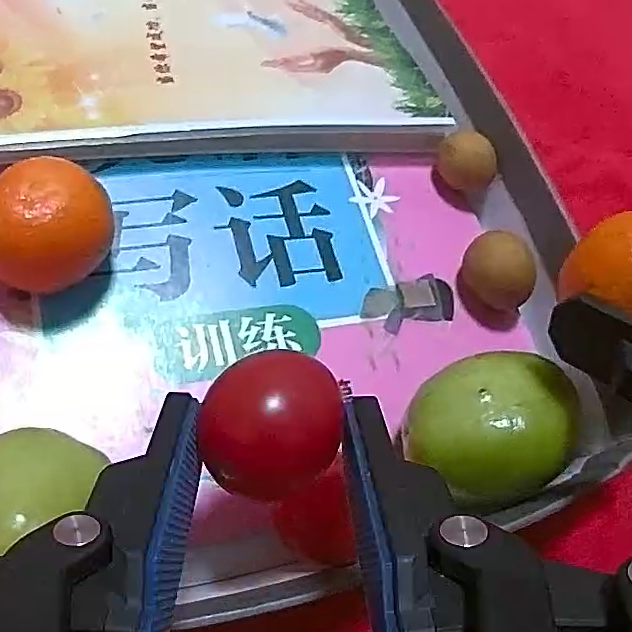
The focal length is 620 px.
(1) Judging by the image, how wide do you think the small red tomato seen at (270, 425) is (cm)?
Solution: The physical width of the small red tomato seen at (270, 425) comes out to 2.7 cm.
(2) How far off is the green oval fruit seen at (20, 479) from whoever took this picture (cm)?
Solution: Looking through the camera, the green oval fruit seen at (20, 479) is about 11.1 cm away.
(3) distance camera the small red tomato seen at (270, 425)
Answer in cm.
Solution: From the viewpoint of this photo, the small red tomato seen at (270, 425) is 10.5 cm away.
